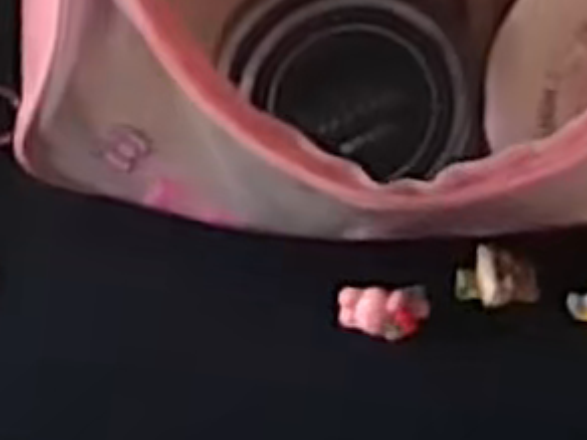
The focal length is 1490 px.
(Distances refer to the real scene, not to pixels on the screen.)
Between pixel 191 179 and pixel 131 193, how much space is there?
0.024 m

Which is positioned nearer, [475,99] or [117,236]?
[475,99]

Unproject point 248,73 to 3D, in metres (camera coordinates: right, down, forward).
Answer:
(-0.011, -0.037, 0.383)

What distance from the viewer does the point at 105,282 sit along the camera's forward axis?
2.112ft

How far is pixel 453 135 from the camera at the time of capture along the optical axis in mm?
393

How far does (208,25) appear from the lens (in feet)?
1.328

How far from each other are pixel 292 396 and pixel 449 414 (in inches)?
2.74

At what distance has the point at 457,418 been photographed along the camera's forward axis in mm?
641

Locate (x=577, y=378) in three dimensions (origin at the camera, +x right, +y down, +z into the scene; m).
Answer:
(0.121, 0.067, 0.623)

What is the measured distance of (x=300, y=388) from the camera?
2.143 ft

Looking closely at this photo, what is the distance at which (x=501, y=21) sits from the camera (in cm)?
39.3

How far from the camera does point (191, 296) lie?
2.137 ft

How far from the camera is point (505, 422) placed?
63.4cm

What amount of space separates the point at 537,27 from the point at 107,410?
1.070 feet

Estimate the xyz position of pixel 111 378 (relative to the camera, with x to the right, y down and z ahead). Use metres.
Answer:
(-0.079, 0.069, 0.648)

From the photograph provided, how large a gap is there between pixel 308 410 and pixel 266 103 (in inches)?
11.49

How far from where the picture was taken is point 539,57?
389 millimetres

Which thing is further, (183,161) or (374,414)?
(374,414)

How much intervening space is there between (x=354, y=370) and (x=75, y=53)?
0.980 feet

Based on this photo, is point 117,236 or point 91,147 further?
point 117,236

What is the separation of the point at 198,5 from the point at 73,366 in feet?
0.908
